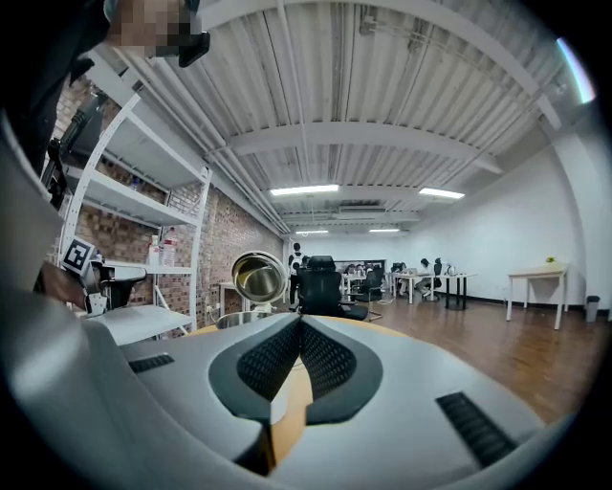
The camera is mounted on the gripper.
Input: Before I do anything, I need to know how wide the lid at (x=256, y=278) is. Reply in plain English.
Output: Edge to edge, the lid at (x=256, y=278) spans 11.5 centimeters.
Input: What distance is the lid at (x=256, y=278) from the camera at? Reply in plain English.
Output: The z-distance from the camera to the lid at (x=256, y=278) is 29.5 centimeters.
